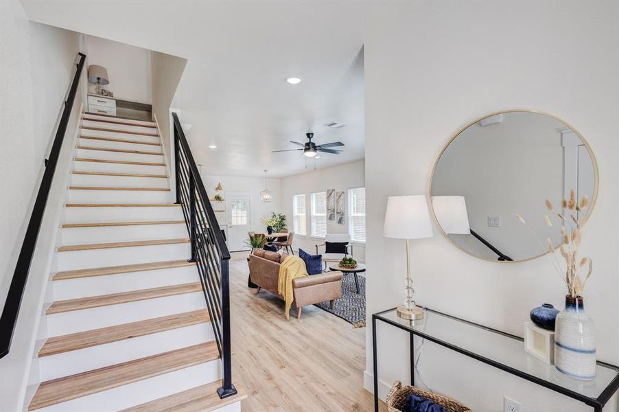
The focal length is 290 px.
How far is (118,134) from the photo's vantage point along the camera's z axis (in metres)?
4.18

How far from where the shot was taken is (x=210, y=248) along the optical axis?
2121 millimetres

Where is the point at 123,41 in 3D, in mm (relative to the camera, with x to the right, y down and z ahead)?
(-1481, -1312, 2332)

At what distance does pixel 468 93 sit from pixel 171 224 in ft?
9.15

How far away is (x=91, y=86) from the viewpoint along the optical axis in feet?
18.4

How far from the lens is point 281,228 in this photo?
33.8 ft

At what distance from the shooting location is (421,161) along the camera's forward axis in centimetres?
191

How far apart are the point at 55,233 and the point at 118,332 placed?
1.04 m

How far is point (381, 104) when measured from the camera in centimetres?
215

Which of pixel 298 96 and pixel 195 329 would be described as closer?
pixel 195 329

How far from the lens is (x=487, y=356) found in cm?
135

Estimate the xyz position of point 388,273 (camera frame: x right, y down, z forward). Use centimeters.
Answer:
(58, 49, 213)

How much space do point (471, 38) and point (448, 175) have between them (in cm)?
77

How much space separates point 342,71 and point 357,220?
17.5 ft

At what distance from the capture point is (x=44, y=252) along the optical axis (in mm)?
1962

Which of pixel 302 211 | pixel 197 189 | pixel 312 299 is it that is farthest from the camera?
pixel 302 211

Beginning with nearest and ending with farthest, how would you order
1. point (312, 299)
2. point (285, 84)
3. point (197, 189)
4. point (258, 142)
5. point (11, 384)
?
1. point (11, 384)
2. point (197, 189)
3. point (285, 84)
4. point (312, 299)
5. point (258, 142)

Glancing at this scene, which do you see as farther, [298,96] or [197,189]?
[298,96]

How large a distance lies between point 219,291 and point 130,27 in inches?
78.7

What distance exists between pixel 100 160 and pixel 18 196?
2088 mm

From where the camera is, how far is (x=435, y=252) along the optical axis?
1.86 meters

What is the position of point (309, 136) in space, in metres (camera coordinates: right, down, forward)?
(0.01, -1.15, 4.86)

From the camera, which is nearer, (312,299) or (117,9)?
(117,9)
